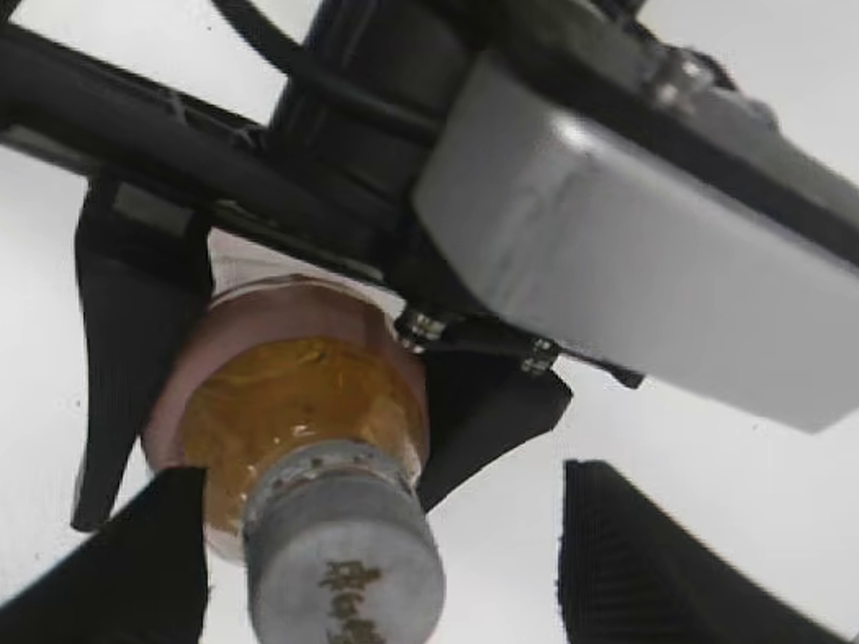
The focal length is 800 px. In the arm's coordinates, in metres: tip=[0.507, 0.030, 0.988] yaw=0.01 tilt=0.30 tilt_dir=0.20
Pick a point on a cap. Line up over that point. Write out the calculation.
Cap: at (347, 589)
Going straight down, the gripper lands at: (390, 528)
Error right in the picture ≈ -0.008 m
Error up in the picture ≈ -0.006 m
Picture right, in the arm's axes = (cos(yaw), sin(yaw)) = (cos(0.01), sin(0.01)) = (1.000, 0.010)
Picture up, in the arm's axes = (-sin(yaw), cos(yaw)) = (-0.010, 1.000)
Move = error right · picture right + error up · picture up = -0.008 · (1.000, 0.010) + (-0.006) · (-0.010, 1.000) = (-0.008, -0.006) m
Target = tip + move = (0.507, 0.030) + (-0.008, -0.006) = (0.499, 0.024) m
Length of the move = √((-0.008)² + (-0.006)²) = 0.010 m
Lined up to begin with (within 0.02 m)? 0.010 < 0.02, so yes
